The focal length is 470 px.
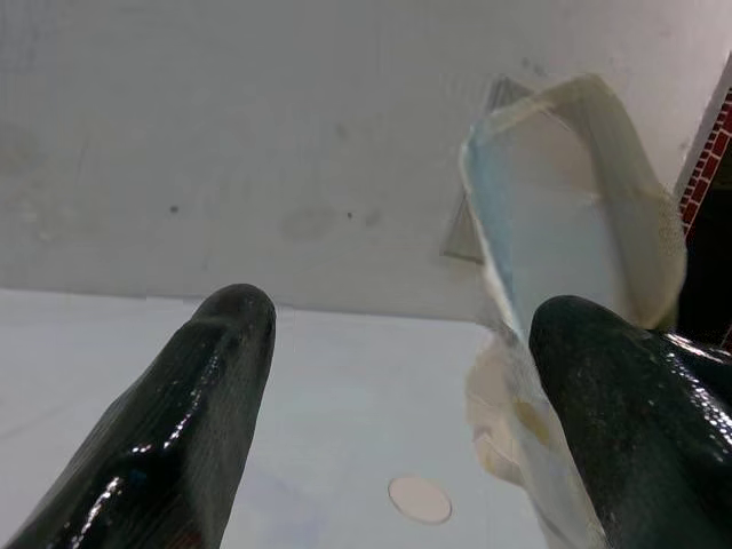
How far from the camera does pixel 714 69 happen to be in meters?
0.960

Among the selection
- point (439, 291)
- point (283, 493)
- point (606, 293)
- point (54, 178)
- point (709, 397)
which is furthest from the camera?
point (439, 291)

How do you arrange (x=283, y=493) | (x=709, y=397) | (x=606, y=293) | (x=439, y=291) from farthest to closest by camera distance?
1. (x=439, y=291)
2. (x=283, y=493)
3. (x=606, y=293)
4. (x=709, y=397)

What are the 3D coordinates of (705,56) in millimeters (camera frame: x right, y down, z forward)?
(678, -446, 937)

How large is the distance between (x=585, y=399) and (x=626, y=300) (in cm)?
5.9

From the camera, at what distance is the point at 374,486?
0.351 meters

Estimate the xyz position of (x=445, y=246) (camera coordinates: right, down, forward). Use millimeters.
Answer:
(129, -49, 822)

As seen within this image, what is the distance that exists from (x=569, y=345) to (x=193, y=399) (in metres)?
0.065

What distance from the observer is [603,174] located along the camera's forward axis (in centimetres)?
13.0

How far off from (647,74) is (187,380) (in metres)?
1.072

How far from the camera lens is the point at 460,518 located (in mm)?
341

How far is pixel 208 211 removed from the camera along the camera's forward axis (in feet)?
1.987

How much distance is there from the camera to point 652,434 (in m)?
0.063

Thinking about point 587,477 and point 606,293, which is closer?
point 587,477

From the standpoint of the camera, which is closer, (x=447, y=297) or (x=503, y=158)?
(x=503, y=158)

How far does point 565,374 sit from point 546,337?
0.39 inches

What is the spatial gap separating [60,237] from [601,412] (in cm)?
61.0

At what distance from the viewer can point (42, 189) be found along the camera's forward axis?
1.665 ft

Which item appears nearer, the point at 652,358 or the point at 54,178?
the point at 652,358

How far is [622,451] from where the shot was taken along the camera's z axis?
0.069 m

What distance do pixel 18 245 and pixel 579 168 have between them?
59.6 cm

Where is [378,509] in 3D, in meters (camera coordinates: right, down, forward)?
(0.003, 0.168, 0.327)

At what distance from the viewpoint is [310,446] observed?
1.239ft
